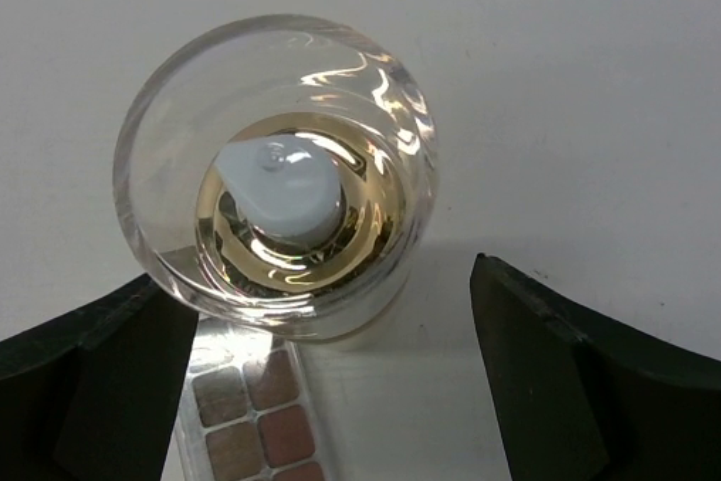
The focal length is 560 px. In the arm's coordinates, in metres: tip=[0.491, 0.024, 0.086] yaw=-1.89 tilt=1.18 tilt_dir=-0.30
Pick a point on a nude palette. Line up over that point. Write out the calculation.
Nude palette: pixel (254, 457)
Going straight down, the gripper lands at: (333, 267)
Error right in the picture ≈ -0.035 m
Error up in the picture ≈ -0.057 m
Picture right, in the arm's axes = (cos(yaw), sin(yaw)) = (cos(-1.89), sin(-1.89)) = (-0.314, -0.949)
Picture up, in the arm's axes = (-sin(yaw), cos(yaw)) = (0.949, -0.314)
Move = error right · picture right + error up · picture up = -0.035 · (-0.314, -0.949) + (-0.057) · (0.949, -0.314) = (-0.043, 0.051) m
Goal = tip + move = (0.491, 0.024) + (-0.043, 0.051) = (0.448, 0.075) m
Length of the move = √((-0.043)² + 0.051²) = 0.067 m
Already lined up (within 0.02 m)? 0.067 ≥ 0.02, so no
